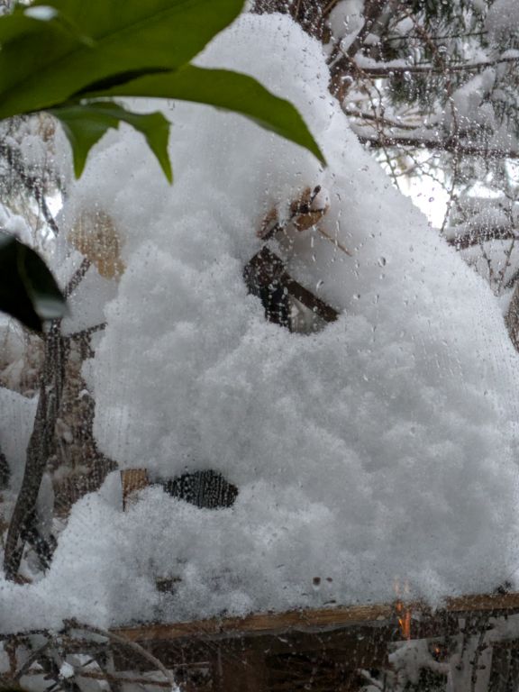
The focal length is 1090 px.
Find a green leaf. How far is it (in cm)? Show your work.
Pixel: (223, 97)
Endpoints: (85, 94), (306, 126)
Apparent size = sqrt((306 - 85)^2 + (126 - 94)^2) = 223 px
Physical size ≈ 11.0 cm
Depth = focal length * physical size / apparent size = 1090 * 11.0 / 223 = 53.8 cm
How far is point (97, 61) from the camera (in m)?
0.545
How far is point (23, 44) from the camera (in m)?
0.544
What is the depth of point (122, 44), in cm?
54.7
